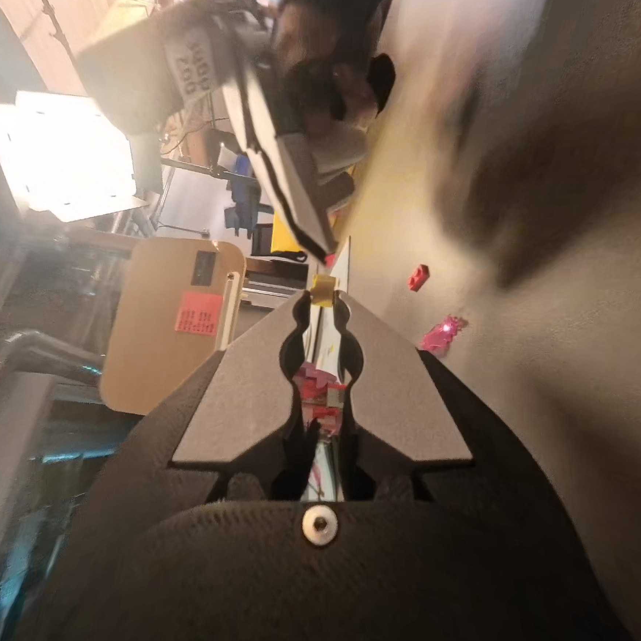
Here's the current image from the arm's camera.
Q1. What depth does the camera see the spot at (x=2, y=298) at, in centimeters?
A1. approximately 243.6 centimeters

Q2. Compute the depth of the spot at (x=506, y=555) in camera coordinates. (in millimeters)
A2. approximately 46 millimeters

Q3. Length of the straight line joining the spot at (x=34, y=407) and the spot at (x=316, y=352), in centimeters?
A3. approximately 300.0 centimeters

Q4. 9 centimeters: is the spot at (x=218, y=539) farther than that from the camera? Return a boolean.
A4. false

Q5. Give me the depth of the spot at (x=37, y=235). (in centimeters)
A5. approximately 256.7 centimeters

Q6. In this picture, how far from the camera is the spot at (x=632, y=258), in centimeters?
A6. approximately 7.5 centimeters

